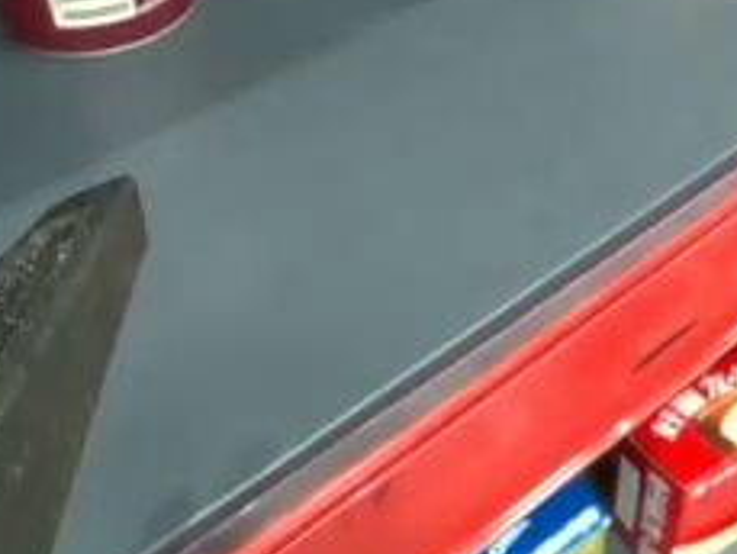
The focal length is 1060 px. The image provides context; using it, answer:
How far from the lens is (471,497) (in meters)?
0.260

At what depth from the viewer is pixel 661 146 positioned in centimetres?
30.8

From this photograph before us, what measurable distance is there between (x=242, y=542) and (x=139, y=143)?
0.455 ft

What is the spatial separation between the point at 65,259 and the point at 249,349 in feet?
0.514

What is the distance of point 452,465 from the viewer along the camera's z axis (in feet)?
0.841

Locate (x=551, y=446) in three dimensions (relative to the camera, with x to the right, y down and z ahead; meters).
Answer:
(0.047, 0.043, 0.272)

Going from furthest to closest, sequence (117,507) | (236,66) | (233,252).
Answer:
(236,66) > (233,252) > (117,507)

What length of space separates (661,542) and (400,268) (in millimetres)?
423

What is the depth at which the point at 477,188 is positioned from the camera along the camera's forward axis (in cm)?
30.1

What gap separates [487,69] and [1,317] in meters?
0.256

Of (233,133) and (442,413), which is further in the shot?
(233,133)

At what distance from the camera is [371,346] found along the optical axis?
265mm

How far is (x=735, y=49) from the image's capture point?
337 mm

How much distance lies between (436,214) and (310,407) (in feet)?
0.235

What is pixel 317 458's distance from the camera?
0.243m

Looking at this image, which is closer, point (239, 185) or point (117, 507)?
point (117, 507)

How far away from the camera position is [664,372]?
0.951 feet

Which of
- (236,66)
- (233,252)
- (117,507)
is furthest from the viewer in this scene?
(236,66)

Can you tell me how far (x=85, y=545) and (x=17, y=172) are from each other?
13.0 centimetres

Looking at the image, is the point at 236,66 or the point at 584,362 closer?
the point at 584,362

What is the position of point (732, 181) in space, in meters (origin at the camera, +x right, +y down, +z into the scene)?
(0.102, -0.027, 0.295)

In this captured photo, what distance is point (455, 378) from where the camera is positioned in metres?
0.258

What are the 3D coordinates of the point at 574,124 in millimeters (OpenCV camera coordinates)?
(61, -45, 318)
